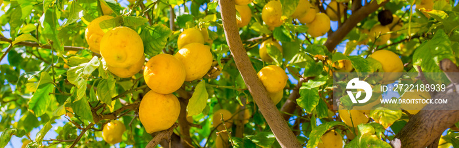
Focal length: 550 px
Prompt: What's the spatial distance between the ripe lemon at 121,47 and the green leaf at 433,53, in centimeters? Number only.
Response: 50.4

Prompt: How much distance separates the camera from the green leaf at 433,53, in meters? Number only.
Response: 0.893

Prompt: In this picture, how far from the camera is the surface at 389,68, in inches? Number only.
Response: 44.9

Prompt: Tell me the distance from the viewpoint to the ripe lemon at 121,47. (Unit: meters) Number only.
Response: 0.891

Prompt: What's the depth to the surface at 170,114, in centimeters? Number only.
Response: 98.8

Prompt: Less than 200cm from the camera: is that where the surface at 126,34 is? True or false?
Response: true

